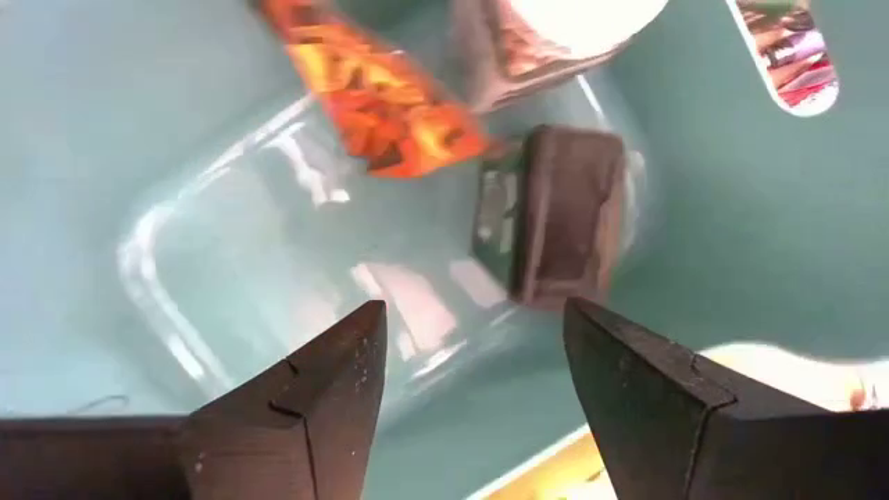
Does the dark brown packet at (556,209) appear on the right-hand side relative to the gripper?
yes
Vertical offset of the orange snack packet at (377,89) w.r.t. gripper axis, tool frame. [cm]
On the wrist cam picture, the orange snack packet at (377,89) is away from where the fingers aim, vertically, by 5.2 cm up.
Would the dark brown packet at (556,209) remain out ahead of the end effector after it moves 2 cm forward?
yes
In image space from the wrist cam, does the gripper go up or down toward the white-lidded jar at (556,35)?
In the wrist camera image, pointing straight at the white-lidded jar at (556,35) requires the gripper to move up.
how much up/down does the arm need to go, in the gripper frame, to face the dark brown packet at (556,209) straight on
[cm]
In gripper coordinates, the vertical delta from the gripper's pointing axis to the dark brown packet at (556,209) is 1.7 cm up.
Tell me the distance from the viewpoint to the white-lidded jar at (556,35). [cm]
In camera coordinates, the white-lidded jar at (556,35) has a depth of 10.9 cm.
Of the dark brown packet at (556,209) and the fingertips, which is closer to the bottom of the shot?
The fingertips are closer to the bottom edge than the dark brown packet at (556,209).
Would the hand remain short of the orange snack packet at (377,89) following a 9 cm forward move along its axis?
no
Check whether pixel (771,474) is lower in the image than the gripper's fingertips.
Yes.
